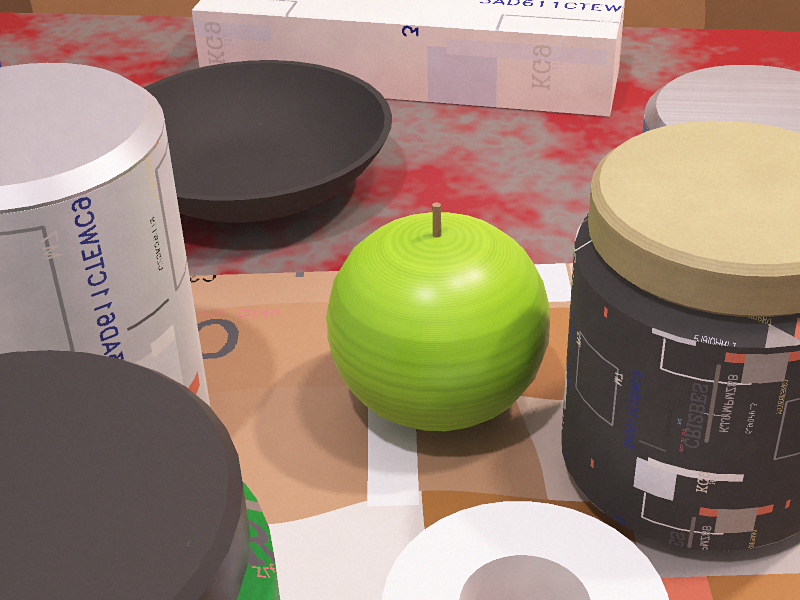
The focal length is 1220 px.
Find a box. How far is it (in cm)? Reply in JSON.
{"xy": [435, 47], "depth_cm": 53.0}
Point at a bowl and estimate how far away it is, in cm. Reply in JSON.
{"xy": [267, 136], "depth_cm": 51.7}
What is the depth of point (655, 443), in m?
0.309
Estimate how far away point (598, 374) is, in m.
0.313
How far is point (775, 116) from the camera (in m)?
0.455
